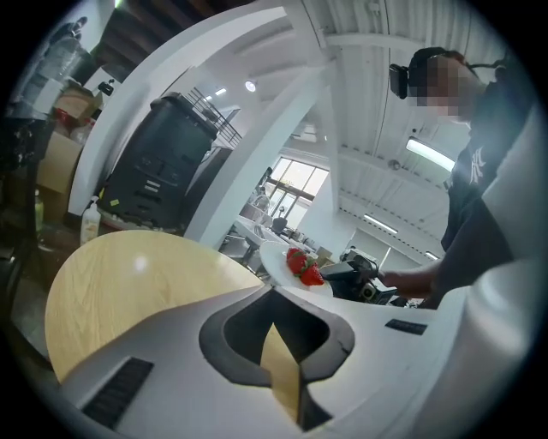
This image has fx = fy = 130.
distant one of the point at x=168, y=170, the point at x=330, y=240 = The point at x=330, y=240
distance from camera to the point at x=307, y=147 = 5.11 m
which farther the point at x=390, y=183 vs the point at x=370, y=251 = The point at x=370, y=251
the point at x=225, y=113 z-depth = 4.91 m
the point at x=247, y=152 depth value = 0.82 m
